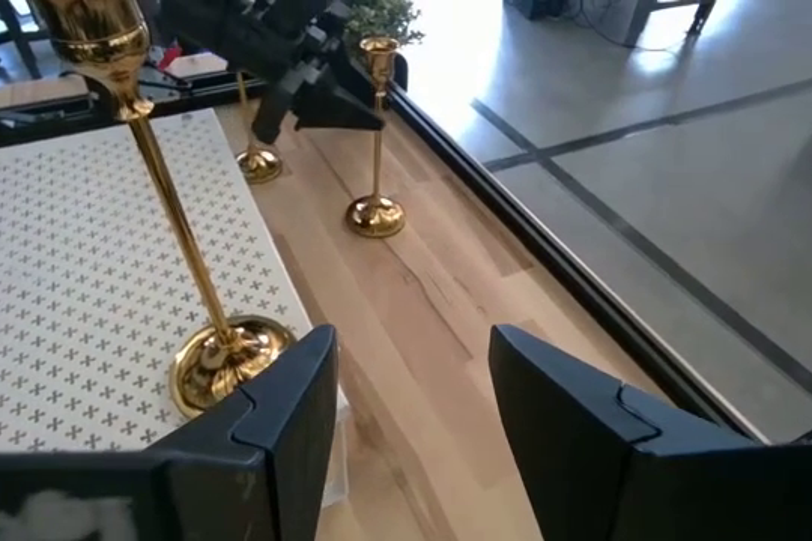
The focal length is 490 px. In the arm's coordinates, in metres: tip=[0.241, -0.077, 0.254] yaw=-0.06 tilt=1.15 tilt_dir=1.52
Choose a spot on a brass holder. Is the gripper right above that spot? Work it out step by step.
Brass holder: at (375, 215)
Where the gripper would land: below the picture
Error right in the picture ≈ -0.019 m
Error up in the picture ≈ 0.355 m
Picture right, in the arm's axes = (cos(yaw), sin(yaw)) = (cos(-0.06), sin(-0.06)) = (0.998, -0.060)
Picture up, in the arm's axes = (-sin(yaw), cos(yaw)) = (0.060, 0.998)
Move = error right × picture right + error up × picture up = -0.019 × (0.998, -0.060) + 0.355 × (0.060, 0.998) = (0.002, 0.355) m
Target = tip + move = (0.241, -0.077) + (0.002, 0.355) = (0.243, 0.278) m
Length of the move = √(0.002² + 0.355²) = 0.355 m
Lined up (within 0.02 m)? 0.355 ≥ 0.02, so no
